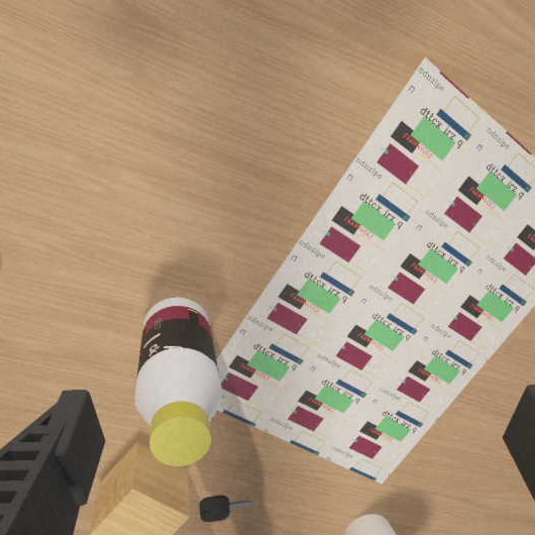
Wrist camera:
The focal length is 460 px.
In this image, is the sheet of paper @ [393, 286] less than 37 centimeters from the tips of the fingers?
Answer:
Yep
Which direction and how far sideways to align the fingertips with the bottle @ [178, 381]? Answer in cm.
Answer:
left: 5.2
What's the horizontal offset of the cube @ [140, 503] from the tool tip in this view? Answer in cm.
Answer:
left: 9.3
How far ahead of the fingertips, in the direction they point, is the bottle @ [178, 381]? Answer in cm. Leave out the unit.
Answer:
9.9
